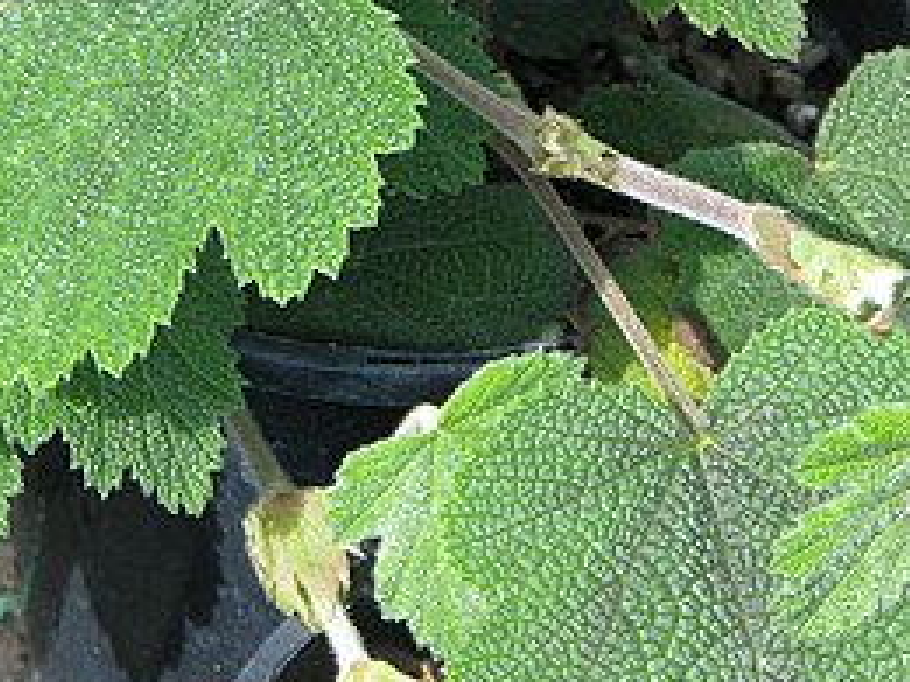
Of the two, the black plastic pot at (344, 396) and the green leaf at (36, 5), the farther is the black plastic pot.
